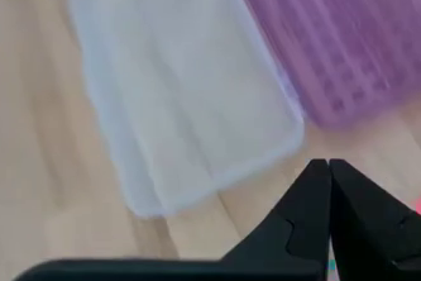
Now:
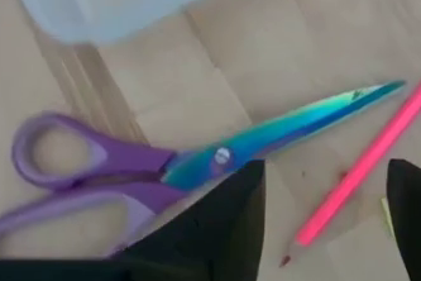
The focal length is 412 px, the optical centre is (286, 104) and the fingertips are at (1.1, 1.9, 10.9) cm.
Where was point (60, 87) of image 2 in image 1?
[135, 243]
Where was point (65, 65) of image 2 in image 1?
[144, 229]
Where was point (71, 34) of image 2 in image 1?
[148, 216]
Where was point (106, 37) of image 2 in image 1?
[171, 212]
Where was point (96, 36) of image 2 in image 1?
[165, 212]
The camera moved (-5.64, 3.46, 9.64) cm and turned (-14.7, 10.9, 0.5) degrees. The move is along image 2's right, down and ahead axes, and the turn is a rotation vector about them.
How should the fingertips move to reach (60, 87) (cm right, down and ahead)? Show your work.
In image 1: (135, 243)
Lens distortion: small
Without the rotation = (135, 243) rotated by (14.7, -10.9, -0.5) degrees = (50, 141)
Shift in y = 141 − 87 = 54 px
Pixels from centre = 141 − 104 = 37 px
Depth = (focal length × move down − pixels from centre × move ahead) ÷ shift = (412 × 3.46 − 37 × 9.64) ÷ 54 = (1425.52 − 356.68) ÷ 54 = 1068.84 ÷ 54 = 19.8 cm
Right of the camera = (x − centre x) × depth ÷ focal length = (60 − 286) × 19.8 ÷ 412 = -10.9 cm
Down from the camera = (y − centre y) × depth ÷ focal length = (87 − 104) × 19.8 ÷ 412 = -0.8 cm
From the fingertips = (right, down, depth) − fingertips = (-10.9, -0.8, 19.8) − (1.1, 1.9, 10.9) = (-12.0, -2.7, 8.9) cm
Between the fingers? no
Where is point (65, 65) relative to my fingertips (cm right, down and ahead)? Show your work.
In image 1: (144, 229)
Lens distortion: small
Without the rotation = (144, 229) rotated by (14.7, -10.9, -0.5) degrees = (58, 127)
Shift in y = 127 − 65 = 62 px
Pixels from centre = 127 − 104 = 23 px
Depth = (focal length × move down − pixels from centre × move ahead) ÷ shift = (412 × 3.46 − 23 × 9.64) ÷ 62 = (1425.52 − 221.72) ÷ 62 = 1203.8 ÷ 62 = 19.4 cm
Right of the camera = (x − centre x) × depth ÷ focal length = (65 − 286) × 19.4 ÷ 412 = -10.4 cm
Down from the camera = (y − centre y) × depth ÷ focal length = (65 − 104) × 19.4 ÷ 412 = -1.8 cm
From the fingertips = (right, down, depth) − fingertips = (-10.4, -1.8, 19.4) − (1.1, 1.9, 10.9) = (-11.5, -3.7, 8.5) cm
Between the fingers? no
